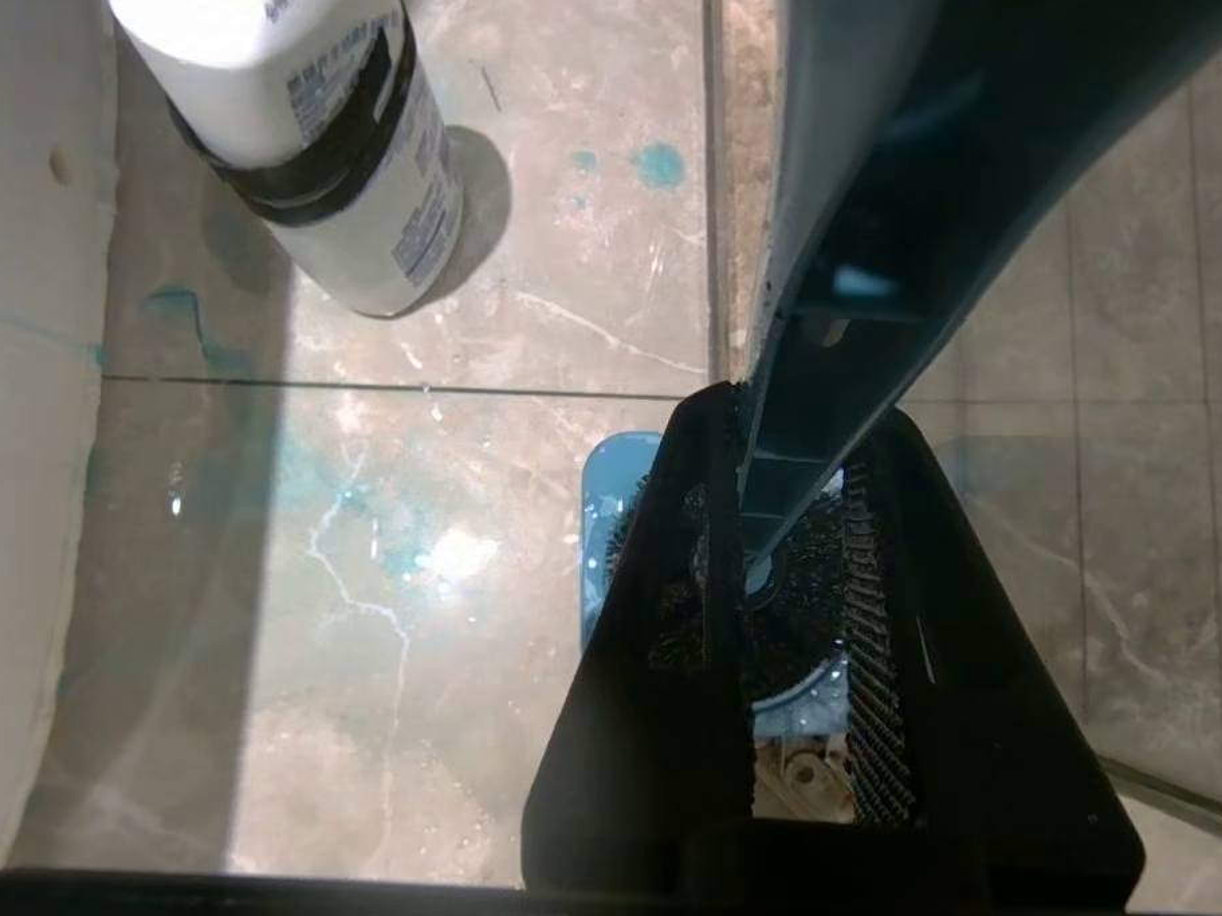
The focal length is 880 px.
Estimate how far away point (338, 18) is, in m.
0.256
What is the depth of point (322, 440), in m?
0.434
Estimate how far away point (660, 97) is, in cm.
49.0
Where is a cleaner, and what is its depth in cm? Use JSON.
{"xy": [275, 51], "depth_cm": 24.4}
